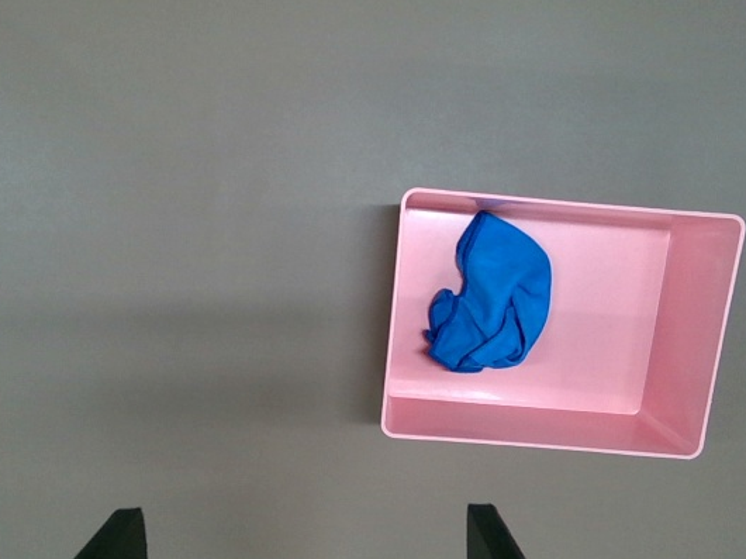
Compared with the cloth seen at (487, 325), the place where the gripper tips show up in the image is lower.
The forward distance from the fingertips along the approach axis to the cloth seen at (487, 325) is 41 centimetres.
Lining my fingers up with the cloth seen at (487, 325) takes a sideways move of 17 centimetres right.
